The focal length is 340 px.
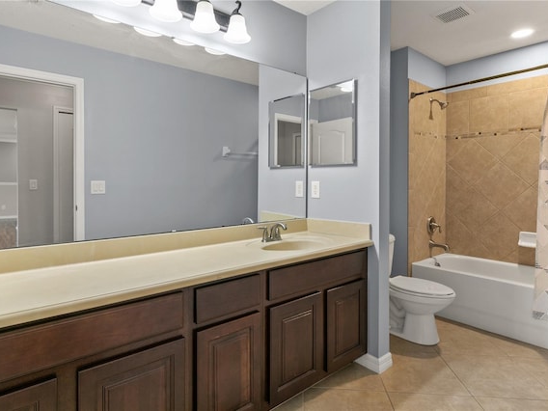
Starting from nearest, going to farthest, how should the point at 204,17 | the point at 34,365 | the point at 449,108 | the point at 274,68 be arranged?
1. the point at 34,365
2. the point at 204,17
3. the point at 274,68
4. the point at 449,108

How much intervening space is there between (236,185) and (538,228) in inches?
87.2

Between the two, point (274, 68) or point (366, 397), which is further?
point (274, 68)

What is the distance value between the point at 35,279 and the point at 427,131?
11.5ft

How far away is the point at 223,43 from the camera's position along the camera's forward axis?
208 cm

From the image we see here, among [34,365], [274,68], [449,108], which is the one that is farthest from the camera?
[449,108]

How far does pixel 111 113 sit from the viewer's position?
162 centimetres

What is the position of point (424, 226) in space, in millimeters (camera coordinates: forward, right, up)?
(3521, 1560, -214)

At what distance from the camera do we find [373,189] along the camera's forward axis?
7.14 feet

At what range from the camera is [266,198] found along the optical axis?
2376 mm

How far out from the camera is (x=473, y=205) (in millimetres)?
3565

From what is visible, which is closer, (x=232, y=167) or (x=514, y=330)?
(x=232, y=167)

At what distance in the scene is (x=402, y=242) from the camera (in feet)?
11.0

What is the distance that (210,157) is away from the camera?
6.65 ft

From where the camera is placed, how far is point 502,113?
131 inches

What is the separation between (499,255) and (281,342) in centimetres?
281

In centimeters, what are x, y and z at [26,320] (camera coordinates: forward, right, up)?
(95, -71, -33)

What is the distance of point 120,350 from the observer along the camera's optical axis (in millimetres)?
1150

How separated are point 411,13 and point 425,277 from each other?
7.56 feet

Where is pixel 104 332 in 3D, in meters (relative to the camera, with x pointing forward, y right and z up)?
(1.11, -0.56, -0.42)

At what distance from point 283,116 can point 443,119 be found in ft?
7.20

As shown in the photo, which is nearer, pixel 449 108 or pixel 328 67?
pixel 328 67

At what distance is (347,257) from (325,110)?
108 centimetres
